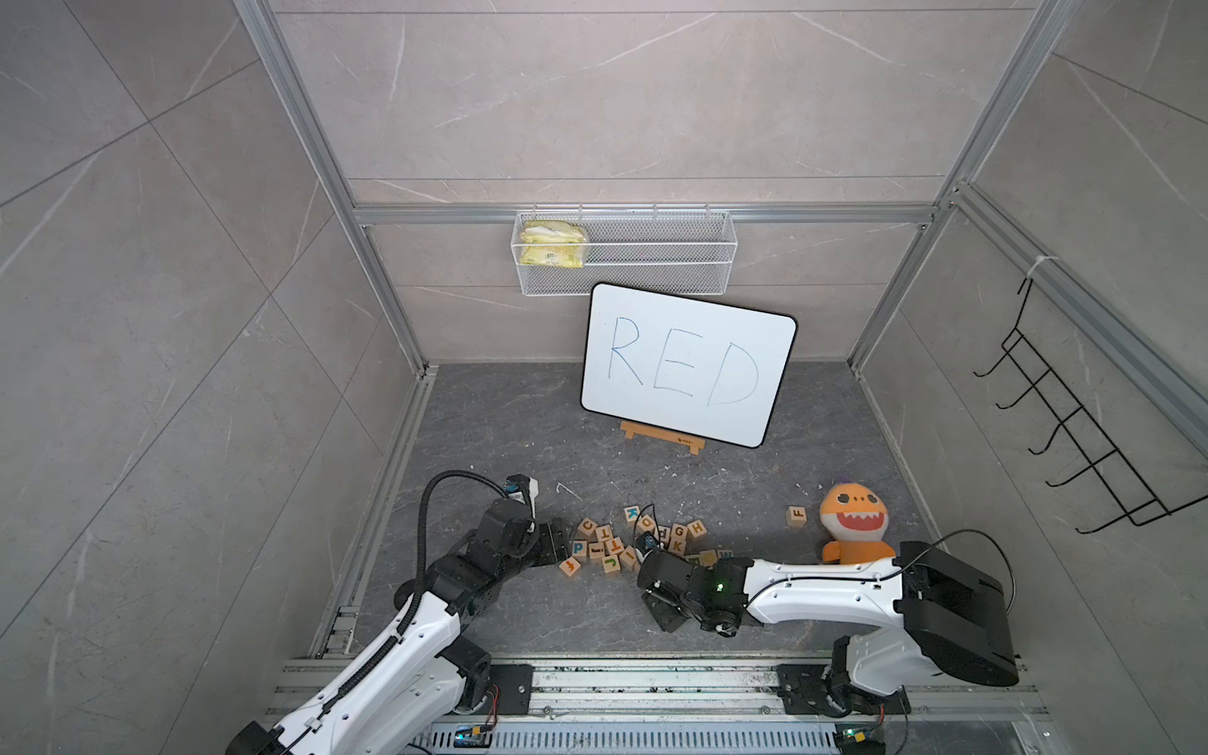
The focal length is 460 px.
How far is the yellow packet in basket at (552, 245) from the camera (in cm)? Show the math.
Endpoints: (520, 245), (584, 245)
Real span ≈ 12.3 cm
Span in pixels = 584 − 520 = 64 px
Distance = focal length × real span ÷ span in pixels = 460 × 12.3 ÷ 64 = 88.4 cm
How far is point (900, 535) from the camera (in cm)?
93.1
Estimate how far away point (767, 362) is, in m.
0.917
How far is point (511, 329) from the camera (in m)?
1.177
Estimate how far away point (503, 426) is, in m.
1.103
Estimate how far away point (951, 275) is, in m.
0.937
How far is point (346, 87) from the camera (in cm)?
77.7
